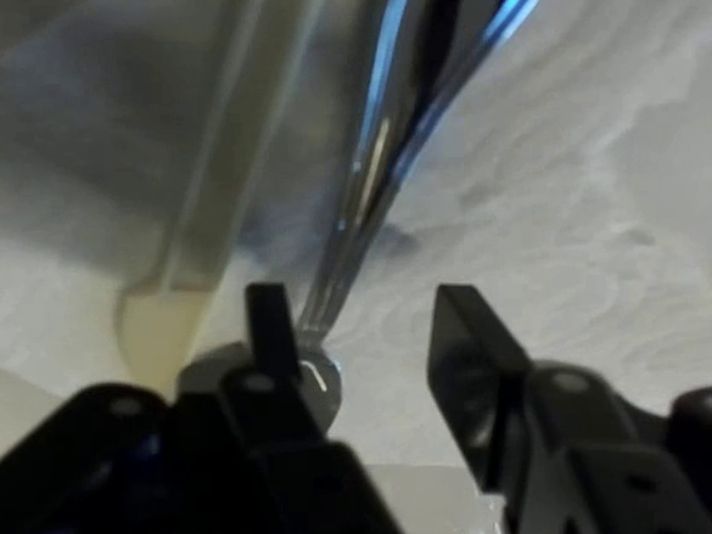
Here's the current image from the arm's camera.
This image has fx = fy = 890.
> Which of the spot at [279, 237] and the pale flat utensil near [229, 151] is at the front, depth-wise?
pale flat utensil near [229, 151]
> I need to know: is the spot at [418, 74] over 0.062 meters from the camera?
Yes.
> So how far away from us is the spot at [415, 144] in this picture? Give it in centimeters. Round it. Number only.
14
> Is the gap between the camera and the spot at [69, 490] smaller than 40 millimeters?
No.
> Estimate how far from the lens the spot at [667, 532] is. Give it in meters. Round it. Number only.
0.10
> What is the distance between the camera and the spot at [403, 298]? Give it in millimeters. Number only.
194
